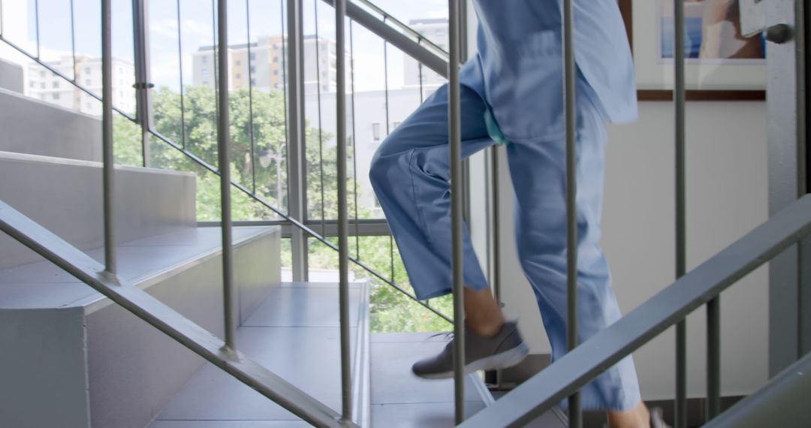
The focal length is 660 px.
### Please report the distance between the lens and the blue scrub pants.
1.48 m

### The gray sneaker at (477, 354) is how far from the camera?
1.58 m

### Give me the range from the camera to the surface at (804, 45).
1.12 m

